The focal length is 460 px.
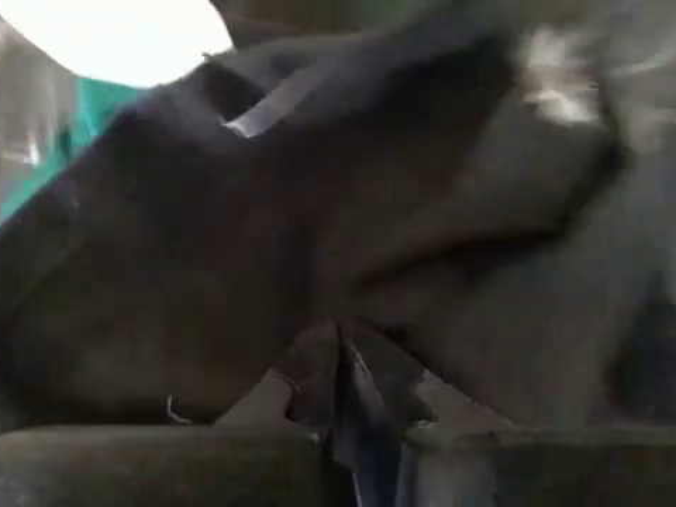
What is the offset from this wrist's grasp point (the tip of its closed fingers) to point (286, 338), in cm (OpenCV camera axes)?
(-1.7, 0.8, 3.9)

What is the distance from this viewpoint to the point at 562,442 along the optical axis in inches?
1.41

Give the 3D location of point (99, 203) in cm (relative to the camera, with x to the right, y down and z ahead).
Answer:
(-7.0, -1.5, 12.7)

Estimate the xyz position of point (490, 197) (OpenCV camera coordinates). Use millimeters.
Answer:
(51, -19, 158)

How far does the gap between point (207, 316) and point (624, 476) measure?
0.124 m

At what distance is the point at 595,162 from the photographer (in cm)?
16.7

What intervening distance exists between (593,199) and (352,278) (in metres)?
0.092

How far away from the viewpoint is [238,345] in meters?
0.145

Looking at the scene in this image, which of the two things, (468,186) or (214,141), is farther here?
(468,186)

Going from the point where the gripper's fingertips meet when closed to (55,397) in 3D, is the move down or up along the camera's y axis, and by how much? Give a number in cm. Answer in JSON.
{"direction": "down", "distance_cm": 2.4}

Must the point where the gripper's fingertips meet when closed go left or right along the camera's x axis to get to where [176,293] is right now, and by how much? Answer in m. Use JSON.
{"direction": "left", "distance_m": 0.051}

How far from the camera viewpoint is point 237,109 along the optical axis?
136 millimetres

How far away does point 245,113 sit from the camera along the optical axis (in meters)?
0.136

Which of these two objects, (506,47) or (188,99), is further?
(506,47)

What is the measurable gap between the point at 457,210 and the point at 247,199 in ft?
0.229

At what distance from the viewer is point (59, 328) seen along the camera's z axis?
5.12 inches

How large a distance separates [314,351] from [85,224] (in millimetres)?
86

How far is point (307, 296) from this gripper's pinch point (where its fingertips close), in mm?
42

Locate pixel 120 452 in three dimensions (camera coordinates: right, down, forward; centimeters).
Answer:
(-1.6, 1.5, 3.2)

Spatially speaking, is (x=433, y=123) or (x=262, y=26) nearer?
(x=262, y=26)

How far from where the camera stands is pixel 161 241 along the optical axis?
137mm

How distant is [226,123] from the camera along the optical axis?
0.135m

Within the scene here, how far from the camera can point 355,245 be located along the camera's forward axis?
0.152 metres

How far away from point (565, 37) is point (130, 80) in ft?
0.467

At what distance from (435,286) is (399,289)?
13mm
